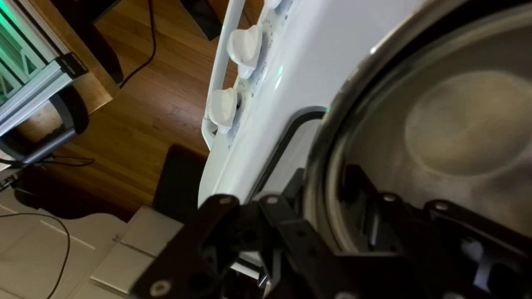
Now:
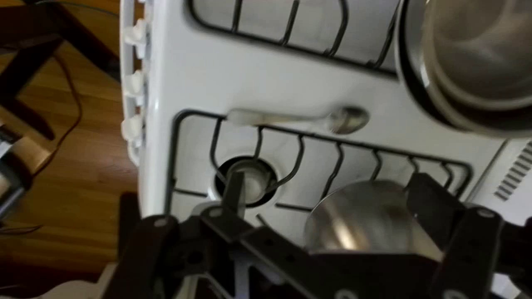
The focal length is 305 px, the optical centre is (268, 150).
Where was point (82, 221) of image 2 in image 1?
[129, 160]
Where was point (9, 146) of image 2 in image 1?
[70, 80]
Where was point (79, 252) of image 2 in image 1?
[119, 187]
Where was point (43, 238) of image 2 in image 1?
[91, 164]
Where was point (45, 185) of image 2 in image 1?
[104, 116]
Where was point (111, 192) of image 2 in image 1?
[162, 140]
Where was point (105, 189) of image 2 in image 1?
[158, 136]
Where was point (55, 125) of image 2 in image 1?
[125, 57]
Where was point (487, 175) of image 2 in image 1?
out of view
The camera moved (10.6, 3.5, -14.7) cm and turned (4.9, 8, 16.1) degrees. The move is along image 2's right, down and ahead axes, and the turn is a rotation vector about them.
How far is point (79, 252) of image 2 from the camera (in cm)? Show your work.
In image 1: (119, 187)
Lens distortion: small
With the camera's turn undone = (119, 187) rotated by (-4.9, -8, -16.1) degrees = (81, 268)
Parallax in y = 268 − 252 = 16 px
Pixels from centre = 268 − 150 = 118 px
Depth = (focal length × move down − pixels from centre × move ahead) ÷ parallax = (305 × 3.5 − 118 × (-14.7)) ÷ 16 = (1067.5 − (-1734.6)) ÷ 16 = 2802.1 ÷ 16 = 175.1 cm
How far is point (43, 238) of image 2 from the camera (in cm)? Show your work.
In image 1: (91, 164)
Lens distortion: small
With the camera's turn undone = (91, 164) rotated by (-4.9, -8, -16.1) degrees = (42, 253)
Parallax in y = 253 − 238 = 15 px
Pixels from centre = 253 − 150 = 103 px
Depth = (focal length × move down − pixels from centre × move ahead) ÷ parallax = (305 × 3.5 − 103 × (-14.7)) ÷ 15 = (1067.5 − (-1514.1)) ÷ 15 = 2581.6 ÷ 15 = 172.1 cm
